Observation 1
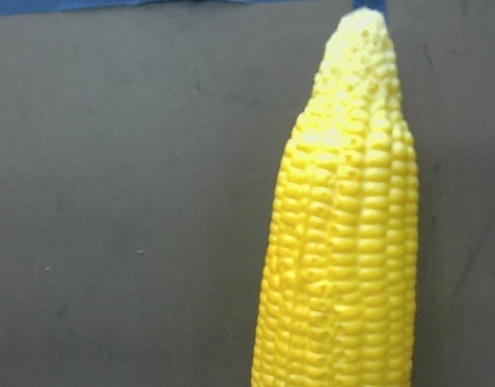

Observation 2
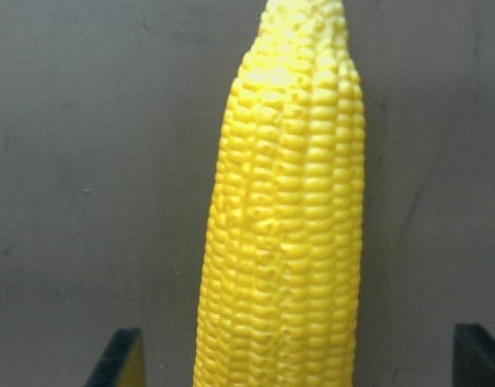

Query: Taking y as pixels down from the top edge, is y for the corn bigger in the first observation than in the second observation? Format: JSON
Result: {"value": "yes"}
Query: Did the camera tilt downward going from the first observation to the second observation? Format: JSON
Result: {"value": "yes"}
